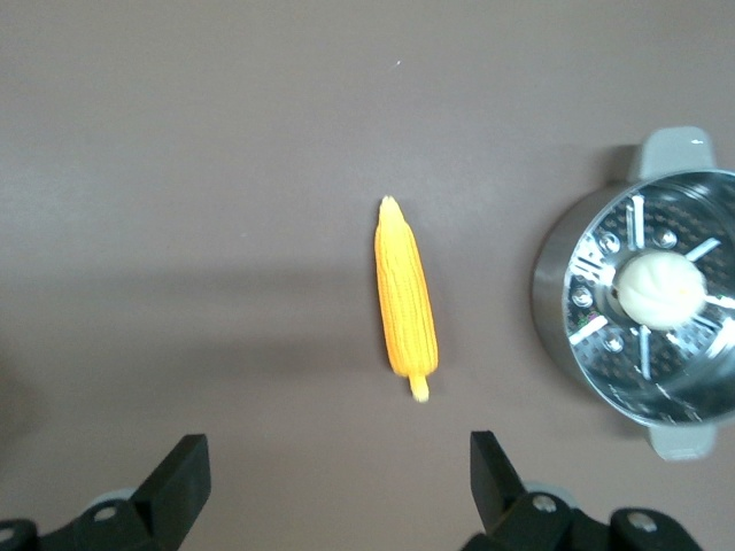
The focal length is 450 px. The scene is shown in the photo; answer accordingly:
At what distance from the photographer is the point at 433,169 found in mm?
449

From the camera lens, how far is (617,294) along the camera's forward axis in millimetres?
426

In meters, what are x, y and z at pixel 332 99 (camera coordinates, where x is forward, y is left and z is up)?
(0.439, 0.038, 0.176)

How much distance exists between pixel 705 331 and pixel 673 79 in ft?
0.833

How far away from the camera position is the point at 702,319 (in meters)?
0.437

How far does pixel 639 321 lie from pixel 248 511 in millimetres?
446

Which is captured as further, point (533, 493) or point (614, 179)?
point (614, 179)

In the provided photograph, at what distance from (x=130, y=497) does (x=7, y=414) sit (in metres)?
0.486

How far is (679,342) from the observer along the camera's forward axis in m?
0.440

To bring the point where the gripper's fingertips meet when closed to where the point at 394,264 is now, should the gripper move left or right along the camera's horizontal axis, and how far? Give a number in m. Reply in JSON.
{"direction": "right", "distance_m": 0.034}

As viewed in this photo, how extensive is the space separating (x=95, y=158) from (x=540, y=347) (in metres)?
0.493

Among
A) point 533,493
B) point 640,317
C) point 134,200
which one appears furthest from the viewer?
point 134,200

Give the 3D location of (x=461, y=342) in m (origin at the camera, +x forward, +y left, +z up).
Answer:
(0.466, -0.095, -0.069)

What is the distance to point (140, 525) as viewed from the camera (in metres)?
0.100

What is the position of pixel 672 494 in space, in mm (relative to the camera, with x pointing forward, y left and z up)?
(487, -334, -240)

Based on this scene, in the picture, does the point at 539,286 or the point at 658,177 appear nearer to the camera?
the point at 658,177

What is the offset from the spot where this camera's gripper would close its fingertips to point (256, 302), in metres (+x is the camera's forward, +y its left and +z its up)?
(0.295, 0.107, 0.034)

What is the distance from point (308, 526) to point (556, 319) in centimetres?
34.2

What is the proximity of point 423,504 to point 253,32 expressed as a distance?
519 millimetres

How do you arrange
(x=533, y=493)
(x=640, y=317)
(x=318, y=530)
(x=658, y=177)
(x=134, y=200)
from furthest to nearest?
(x=318, y=530) → (x=134, y=200) → (x=640, y=317) → (x=658, y=177) → (x=533, y=493)

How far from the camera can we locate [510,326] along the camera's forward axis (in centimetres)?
46.5

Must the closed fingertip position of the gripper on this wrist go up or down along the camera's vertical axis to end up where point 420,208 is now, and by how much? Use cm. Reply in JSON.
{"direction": "up", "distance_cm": 13.0}

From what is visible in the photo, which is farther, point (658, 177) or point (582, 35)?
point (582, 35)

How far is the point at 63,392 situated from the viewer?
46.4cm

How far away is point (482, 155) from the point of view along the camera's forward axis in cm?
44.8

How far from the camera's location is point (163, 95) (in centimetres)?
43.6

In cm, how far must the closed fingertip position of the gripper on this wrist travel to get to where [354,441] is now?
33.1
